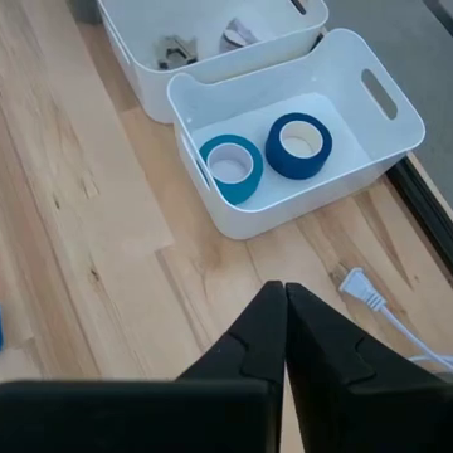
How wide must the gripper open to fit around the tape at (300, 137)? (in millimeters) 59
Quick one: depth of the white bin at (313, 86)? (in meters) 0.433
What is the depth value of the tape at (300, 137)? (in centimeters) 39.6
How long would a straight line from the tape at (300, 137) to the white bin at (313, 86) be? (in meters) 0.076
